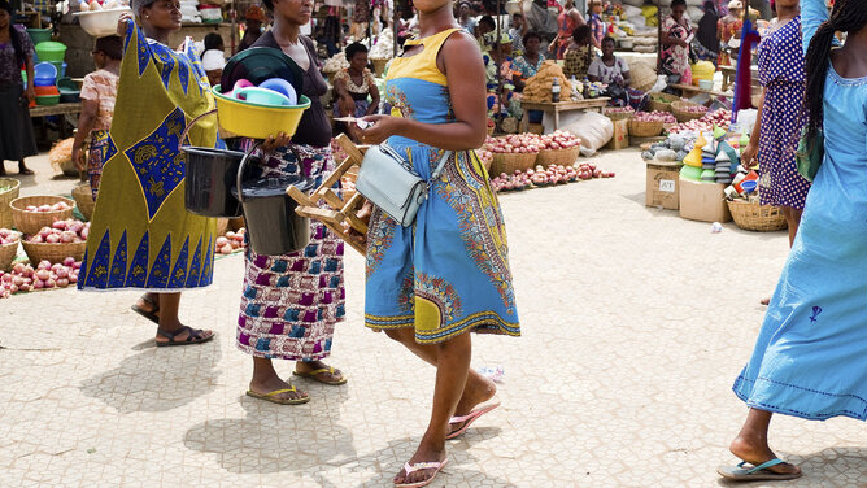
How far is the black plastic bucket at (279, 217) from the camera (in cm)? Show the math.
Edge pixels: (275, 178), (275, 256)
Physical size ≈ 27.7 cm
Size in pixels = 256 - 178 = 78 px
Focal length ≈ 1000 px
Distance from the camera = focal length * physical size / size in pixels = 1000 * 27.7 / 78 = 355.1 cm
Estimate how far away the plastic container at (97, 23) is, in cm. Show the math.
Edge pixels: (75, 15), (125, 12)
Physical size ≈ 37.0 cm
Size in pixels = sqrt((125 - 75)^2 + (15 - 12)^2) = 50 px
Distance from the camera = focal length * physical size / size in pixels = 1000 * 37.0 / 50 = 740.0 cm
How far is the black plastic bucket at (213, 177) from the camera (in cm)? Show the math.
Edge pixels: (213, 148), (213, 217)
Physical size ≈ 25.6 cm
Size in pixels = 217 - 148 = 69 px
Distance from the camera = focal length * physical size / size in pixels = 1000 * 25.6 / 69 = 371.0 cm
